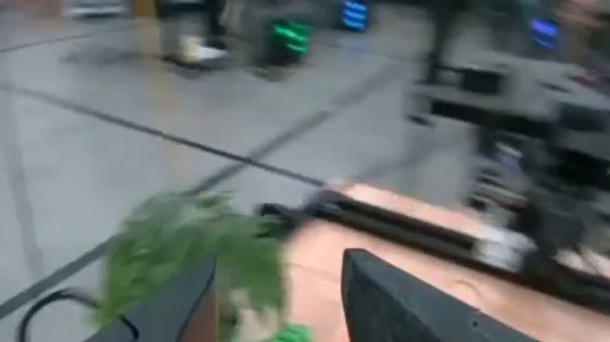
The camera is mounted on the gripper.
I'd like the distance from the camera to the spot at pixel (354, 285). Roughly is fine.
0.1 metres
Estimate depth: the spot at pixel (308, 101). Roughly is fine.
4.2 metres
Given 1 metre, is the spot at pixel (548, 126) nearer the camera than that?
yes
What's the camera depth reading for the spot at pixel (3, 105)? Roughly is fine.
3.4 metres
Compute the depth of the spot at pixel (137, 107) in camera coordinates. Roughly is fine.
3.7 metres
